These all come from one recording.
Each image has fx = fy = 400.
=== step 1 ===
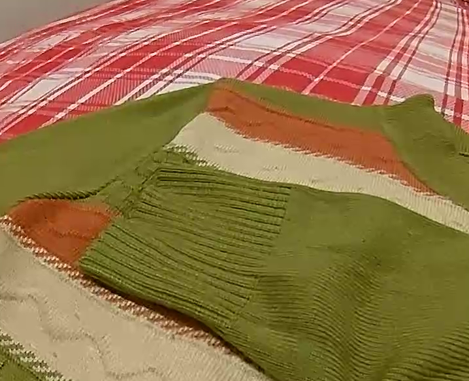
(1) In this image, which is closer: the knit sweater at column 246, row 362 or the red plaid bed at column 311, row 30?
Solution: The knit sweater
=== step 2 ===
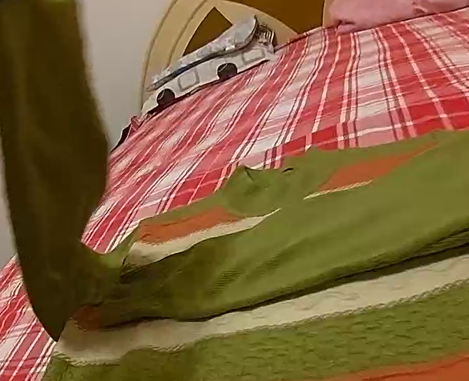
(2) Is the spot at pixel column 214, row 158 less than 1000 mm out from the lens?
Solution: Yes
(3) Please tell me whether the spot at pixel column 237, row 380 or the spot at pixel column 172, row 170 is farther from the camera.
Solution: The spot at pixel column 172, row 170
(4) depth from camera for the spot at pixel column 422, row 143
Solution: About 330 mm
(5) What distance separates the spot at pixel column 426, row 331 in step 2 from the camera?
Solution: About 169 mm
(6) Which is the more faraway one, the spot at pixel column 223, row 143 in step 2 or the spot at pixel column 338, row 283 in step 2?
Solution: The spot at pixel column 223, row 143 in step 2
